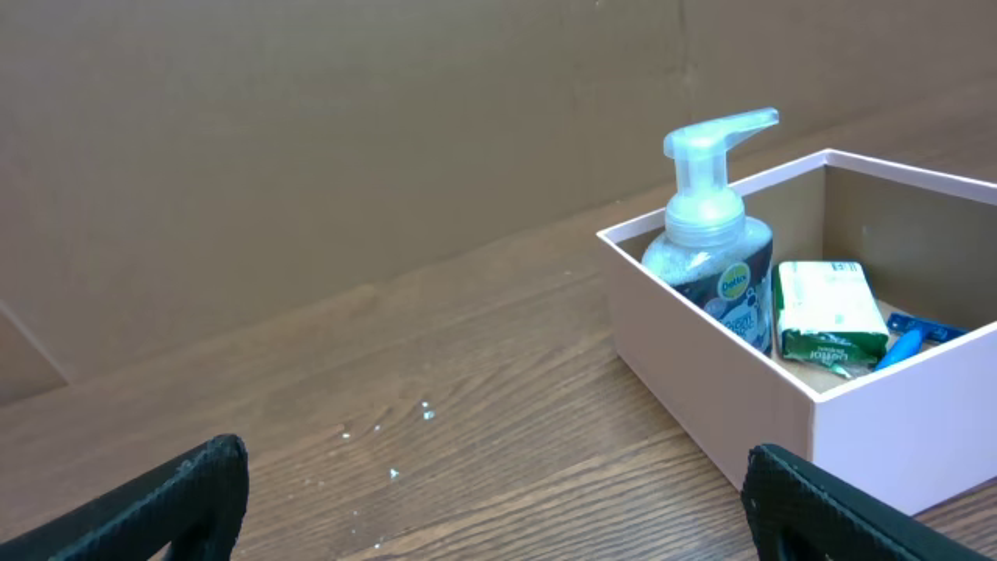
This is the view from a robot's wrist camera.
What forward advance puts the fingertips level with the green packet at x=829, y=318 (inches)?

8.1 inches

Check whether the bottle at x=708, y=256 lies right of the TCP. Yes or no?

yes

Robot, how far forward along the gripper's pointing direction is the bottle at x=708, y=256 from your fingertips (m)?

0.193 meters

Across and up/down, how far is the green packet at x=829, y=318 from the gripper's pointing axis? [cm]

right: 20.8 centimeters, then down: 8.8 centimeters

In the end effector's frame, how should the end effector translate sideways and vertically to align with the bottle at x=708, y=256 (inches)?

right: 4.6 inches, then down: 1.6 inches

